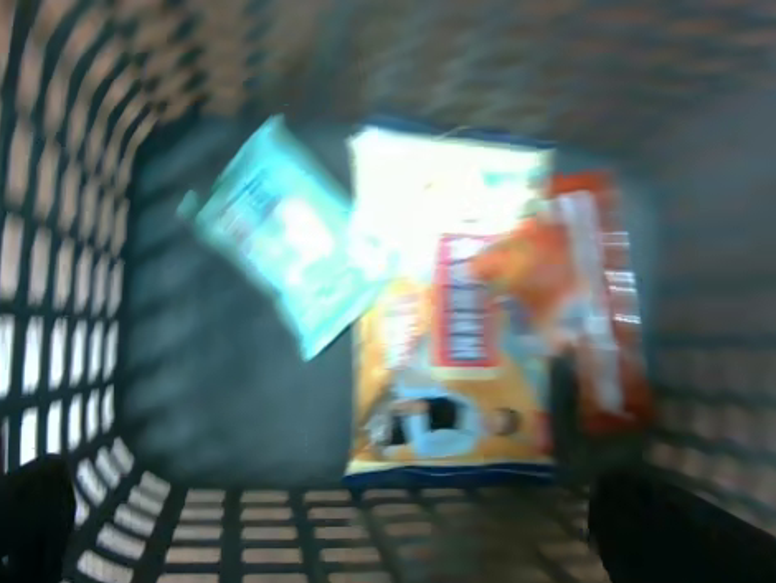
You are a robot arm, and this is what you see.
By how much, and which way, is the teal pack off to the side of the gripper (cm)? left by 3.4
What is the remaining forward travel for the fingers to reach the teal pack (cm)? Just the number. 23.3
